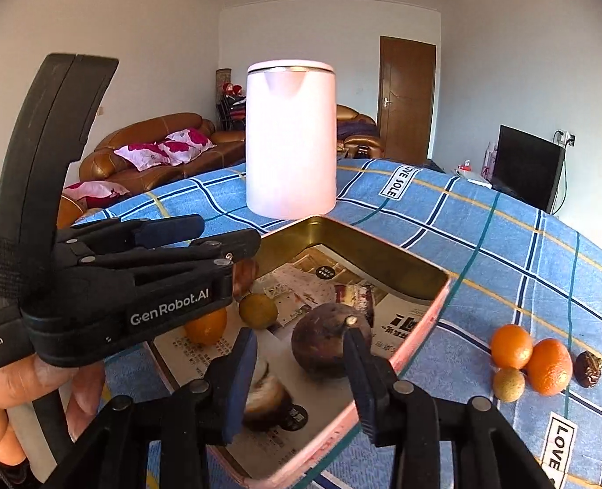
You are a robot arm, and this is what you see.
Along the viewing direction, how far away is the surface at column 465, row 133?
Its depth is about 2.546m.

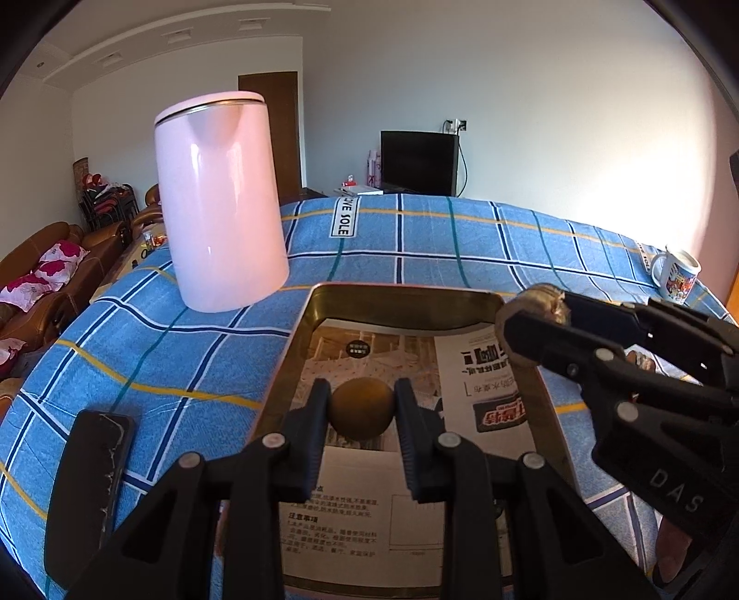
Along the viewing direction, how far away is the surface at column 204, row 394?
Its depth is about 0.175m.

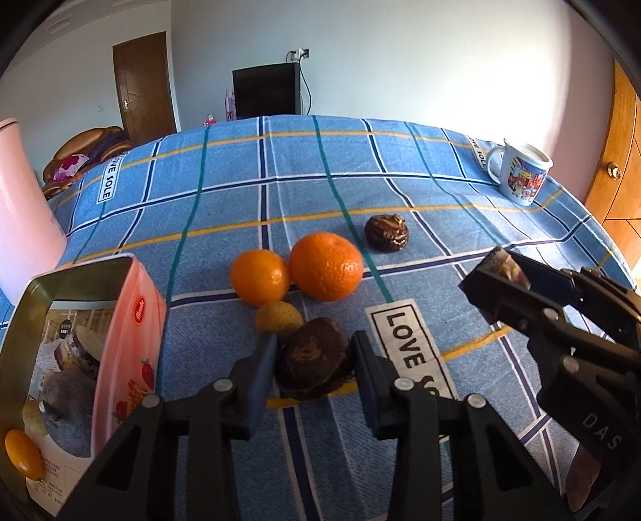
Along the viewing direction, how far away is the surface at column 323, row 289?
Its depth is about 0.145m.

